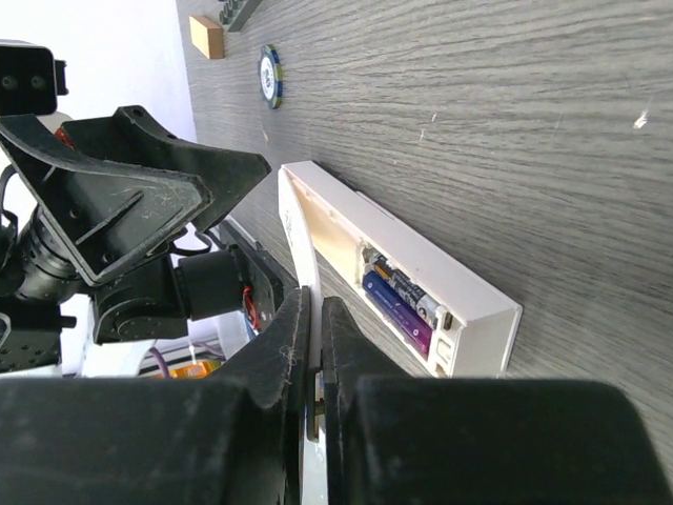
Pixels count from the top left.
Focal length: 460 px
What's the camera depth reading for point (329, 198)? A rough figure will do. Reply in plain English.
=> Its depth is about 20 cm.
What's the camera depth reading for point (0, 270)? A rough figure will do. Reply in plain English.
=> Its depth is about 30 cm.
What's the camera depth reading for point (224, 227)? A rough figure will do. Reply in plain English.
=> Its depth is about 50 cm.
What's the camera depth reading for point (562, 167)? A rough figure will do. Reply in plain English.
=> Its depth is about 12 cm.
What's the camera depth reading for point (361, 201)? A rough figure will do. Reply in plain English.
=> Its depth is about 20 cm.
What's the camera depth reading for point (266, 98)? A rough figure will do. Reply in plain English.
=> Its depth is about 31 cm.
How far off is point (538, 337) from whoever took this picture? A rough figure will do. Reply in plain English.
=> 13 cm from the camera.
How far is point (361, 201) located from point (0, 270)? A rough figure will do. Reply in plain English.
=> The distance is about 26 cm.
